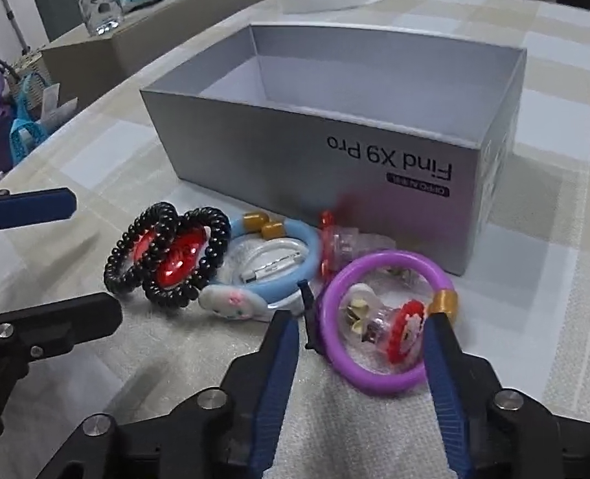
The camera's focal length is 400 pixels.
(1) camera distance: the spot at (293,265) less than the spot at (105,208)? (yes/no)
Solution: yes
(2) which is deeper the spot at (371,263) or the spot at (167,11)
Solution: the spot at (167,11)
(3) distance camera the spot at (467,254)
Use cm.
Solution: 14.6 centimeters
(4) Tell me how far it is between the spot at (105,208) and the spot at (293,265). Use cm.
Solution: 14.6 centimeters
(5) What's the range from the camera to the spot at (410,226) in cm?
Solution: 15.1 centimeters
(6) Estimate the camera's range to the spot at (92,243). Use cm.
Solution: 22.1 centimeters
(7) Not the pixel distance, the real one: how far is the spot at (167,11) from the spot at (371,263) in cm?
Solution: 51.0 centimeters
